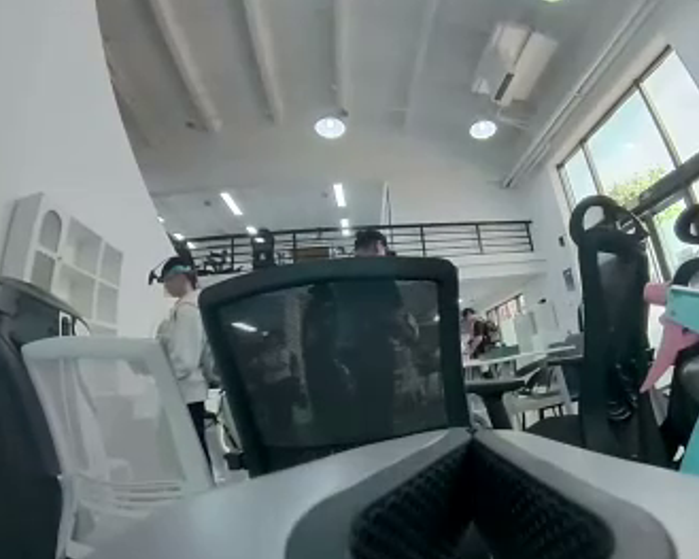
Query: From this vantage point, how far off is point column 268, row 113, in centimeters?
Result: about 643 cm
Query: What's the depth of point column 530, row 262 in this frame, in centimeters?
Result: about 537 cm
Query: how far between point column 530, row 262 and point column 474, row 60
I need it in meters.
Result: about 3.79 m
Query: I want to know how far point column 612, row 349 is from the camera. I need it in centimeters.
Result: about 59 cm
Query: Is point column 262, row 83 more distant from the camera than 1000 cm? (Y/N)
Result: N
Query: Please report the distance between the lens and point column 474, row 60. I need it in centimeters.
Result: about 424 cm
